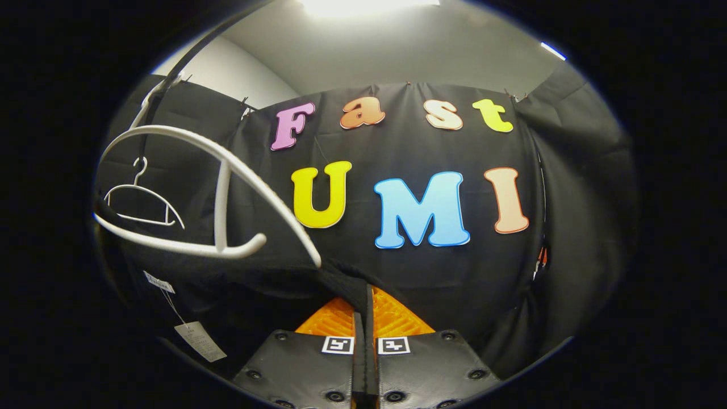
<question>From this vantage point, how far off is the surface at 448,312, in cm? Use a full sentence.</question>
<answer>The camera sees the surface at 448,312 at a depth of 53.8 cm.</answer>
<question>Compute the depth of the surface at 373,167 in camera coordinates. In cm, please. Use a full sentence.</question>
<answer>The surface at 373,167 appears at a camera distance of 72.6 cm.</answer>
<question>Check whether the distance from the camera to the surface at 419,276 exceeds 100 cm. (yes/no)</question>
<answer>No.</answer>
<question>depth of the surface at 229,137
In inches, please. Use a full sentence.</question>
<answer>The z-distance from the camera to the surface at 229,137 is 34.9 in.</answer>
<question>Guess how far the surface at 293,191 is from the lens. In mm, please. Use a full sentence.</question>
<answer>In this image, the depth of the surface at 293,191 is roughly 784 mm.</answer>
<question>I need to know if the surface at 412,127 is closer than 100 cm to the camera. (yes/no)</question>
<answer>Yes.</answer>
